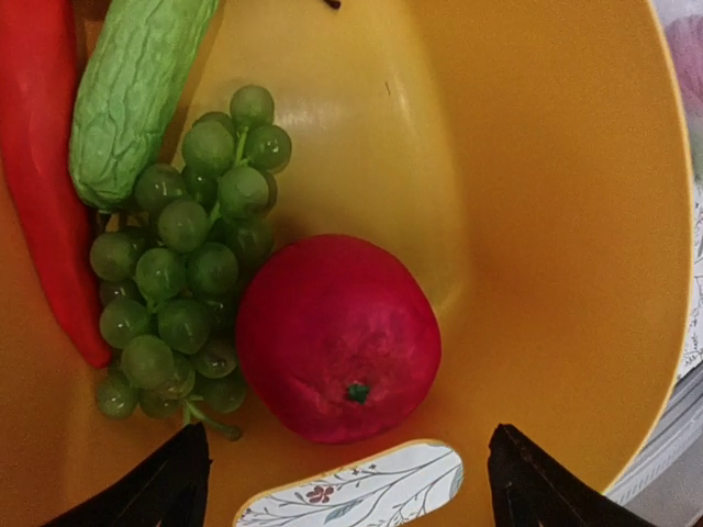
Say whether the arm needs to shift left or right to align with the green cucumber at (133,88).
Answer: Hmm, left.
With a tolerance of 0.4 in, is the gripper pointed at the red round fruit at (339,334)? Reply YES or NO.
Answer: NO
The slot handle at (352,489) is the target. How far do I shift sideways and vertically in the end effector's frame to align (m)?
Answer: The gripper should go 0.002 m right and 0.120 m down.
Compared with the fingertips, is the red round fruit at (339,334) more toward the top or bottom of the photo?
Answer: The red round fruit at (339,334) is closer to the top edge than the fingertips.
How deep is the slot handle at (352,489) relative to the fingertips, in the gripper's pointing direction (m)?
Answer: About 0.054 m along the axis.
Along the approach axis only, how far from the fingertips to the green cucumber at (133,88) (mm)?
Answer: 55 mm ahead.
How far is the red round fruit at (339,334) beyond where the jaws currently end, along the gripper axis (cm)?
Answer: Close to 2.1 cm.
